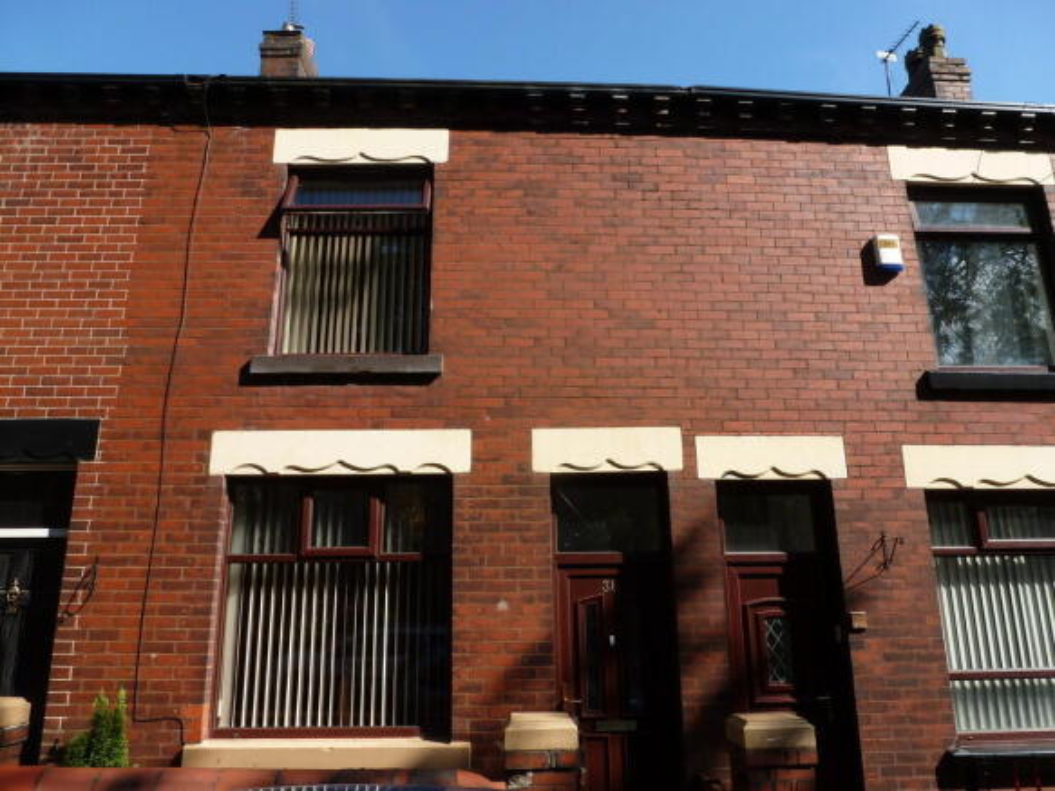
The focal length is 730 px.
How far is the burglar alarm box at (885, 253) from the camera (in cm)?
608.3
